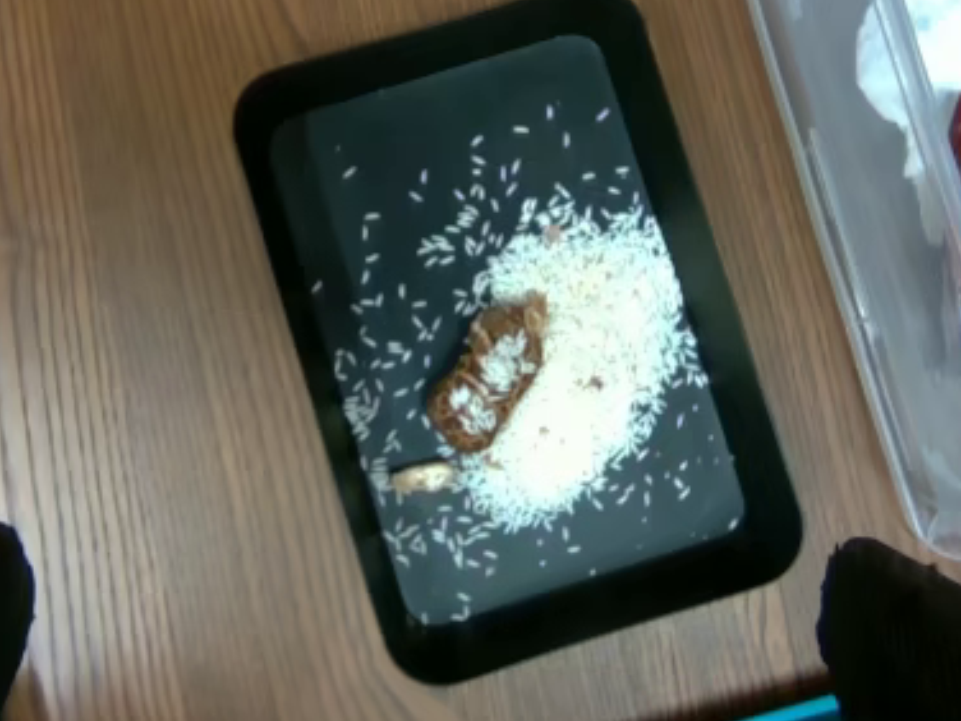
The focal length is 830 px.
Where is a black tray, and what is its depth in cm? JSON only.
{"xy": [361, 118], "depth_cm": 39.6}
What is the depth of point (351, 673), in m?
0.384
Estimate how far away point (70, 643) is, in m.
0.383
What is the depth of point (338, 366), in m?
0.390
